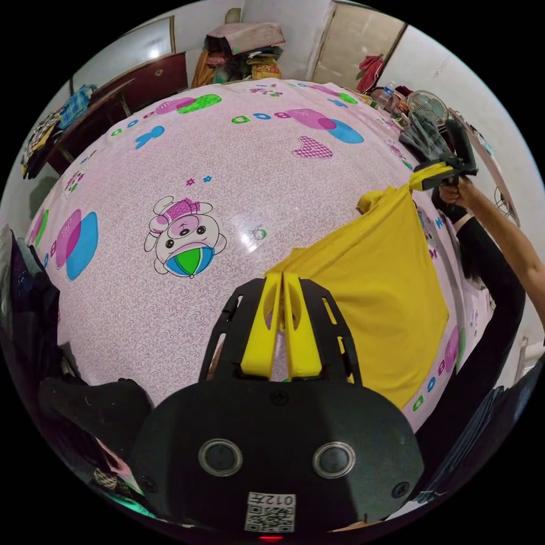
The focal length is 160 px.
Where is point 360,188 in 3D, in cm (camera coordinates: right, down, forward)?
(16.8, -17.3, 25.8)

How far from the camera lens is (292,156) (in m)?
0.24

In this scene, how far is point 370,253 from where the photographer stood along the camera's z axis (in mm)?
222

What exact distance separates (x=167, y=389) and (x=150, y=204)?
271 millimetres

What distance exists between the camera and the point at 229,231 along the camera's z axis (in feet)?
0.66

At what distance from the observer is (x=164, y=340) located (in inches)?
6.48

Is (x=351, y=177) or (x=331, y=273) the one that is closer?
(x=331, y=273)

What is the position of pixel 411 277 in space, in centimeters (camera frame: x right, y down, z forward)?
(25.3, 0.2, 22.8)

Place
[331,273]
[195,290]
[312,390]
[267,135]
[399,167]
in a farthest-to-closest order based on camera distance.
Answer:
[399,167] → [267,135] → [331,273] → [195,290] → [312,390]

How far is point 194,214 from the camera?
199 mm

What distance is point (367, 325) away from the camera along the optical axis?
7.93 inches

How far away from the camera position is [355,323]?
20.1 centimetres

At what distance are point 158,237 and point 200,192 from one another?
91 millimetres

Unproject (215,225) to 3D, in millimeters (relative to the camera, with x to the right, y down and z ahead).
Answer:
(-80, -69, 200)

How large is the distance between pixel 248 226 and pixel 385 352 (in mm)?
284

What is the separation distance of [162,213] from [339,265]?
27.1 cm

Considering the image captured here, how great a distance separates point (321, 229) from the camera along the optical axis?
224 millimetres

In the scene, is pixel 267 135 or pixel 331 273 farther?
pixel 267 135

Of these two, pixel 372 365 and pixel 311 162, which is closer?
pixel 372 365

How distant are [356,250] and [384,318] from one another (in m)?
0.11

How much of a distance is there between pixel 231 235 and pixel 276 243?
0.197 feet

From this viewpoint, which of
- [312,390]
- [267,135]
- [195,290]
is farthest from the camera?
[267,135]

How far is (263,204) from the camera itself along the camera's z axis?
21.6cm
